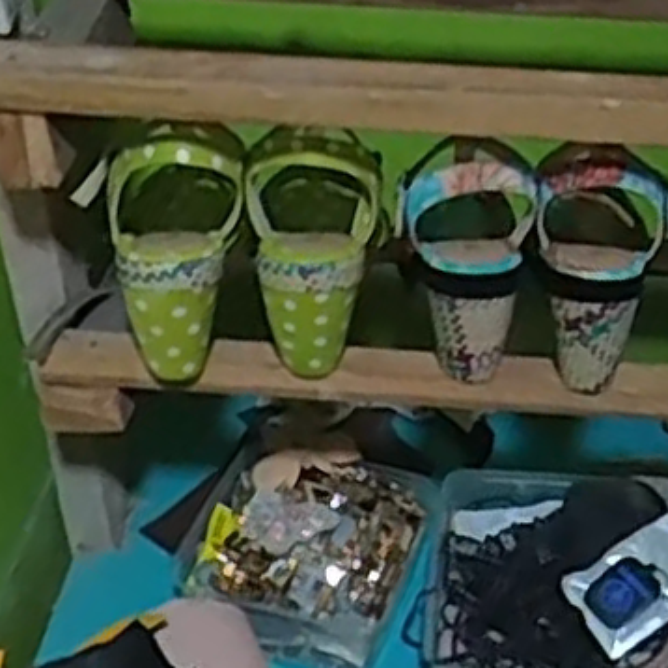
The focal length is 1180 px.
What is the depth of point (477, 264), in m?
0.68
